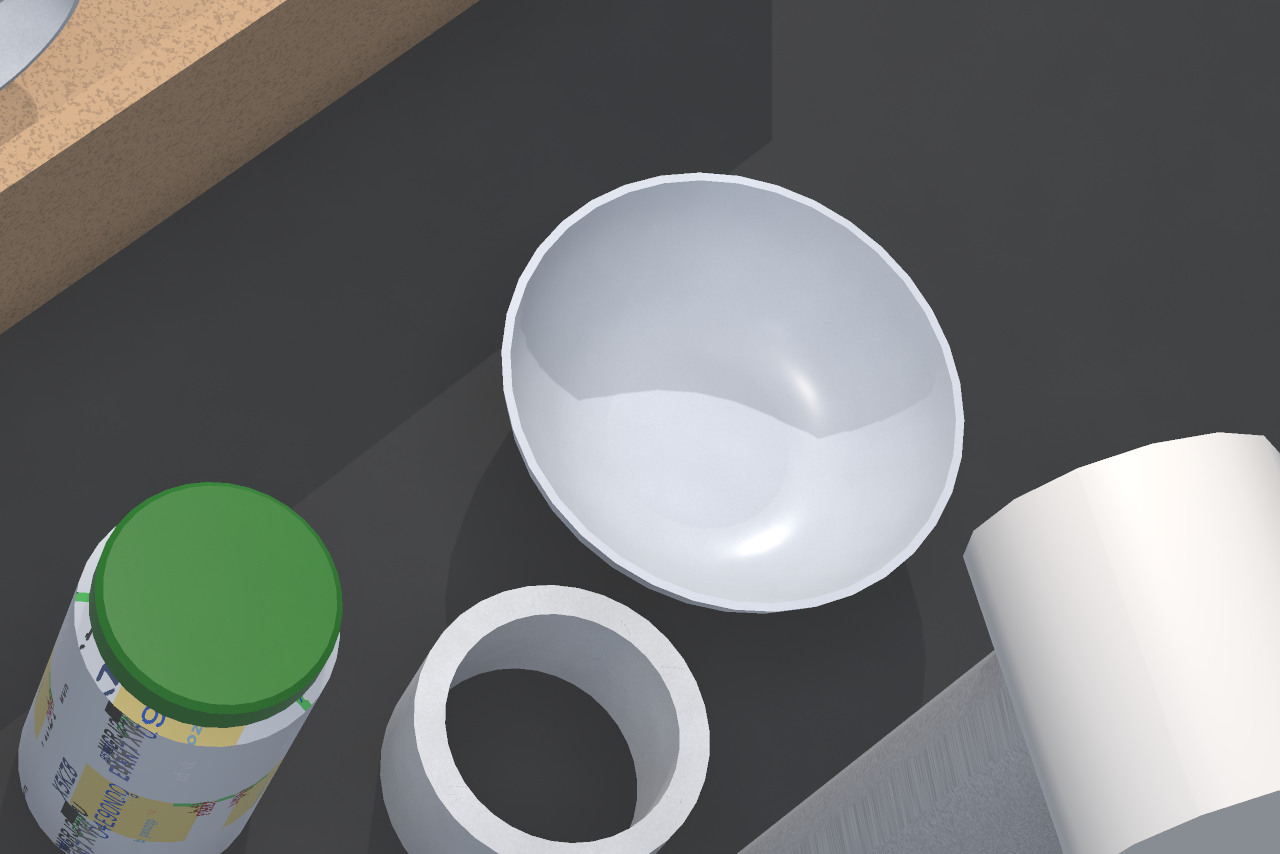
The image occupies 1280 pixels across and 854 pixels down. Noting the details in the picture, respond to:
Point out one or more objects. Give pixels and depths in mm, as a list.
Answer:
- bowl (731, 393): 1257 mm

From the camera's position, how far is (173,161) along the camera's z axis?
118.3 centimetres

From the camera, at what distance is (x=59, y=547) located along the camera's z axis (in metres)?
1.167

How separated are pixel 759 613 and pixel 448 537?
0.358 feet

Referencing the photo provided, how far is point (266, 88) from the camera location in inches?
47.02

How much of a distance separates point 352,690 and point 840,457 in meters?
0.194

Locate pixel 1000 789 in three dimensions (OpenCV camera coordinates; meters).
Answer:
(0.080, 0.080, 0.806)

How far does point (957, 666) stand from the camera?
1241 mm

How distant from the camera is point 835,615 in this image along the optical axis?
1.236 metres

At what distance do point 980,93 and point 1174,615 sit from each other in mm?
612

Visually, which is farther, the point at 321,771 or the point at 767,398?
the point at 767,398

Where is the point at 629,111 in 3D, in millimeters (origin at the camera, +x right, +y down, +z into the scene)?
(-4, -113, 1299)

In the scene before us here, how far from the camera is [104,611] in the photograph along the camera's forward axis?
1005mm

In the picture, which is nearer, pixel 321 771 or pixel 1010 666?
pixel 1010 666

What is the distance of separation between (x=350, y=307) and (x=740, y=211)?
13.8 centimetres

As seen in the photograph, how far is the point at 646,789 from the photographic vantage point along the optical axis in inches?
46.33

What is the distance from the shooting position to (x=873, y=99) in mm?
1331
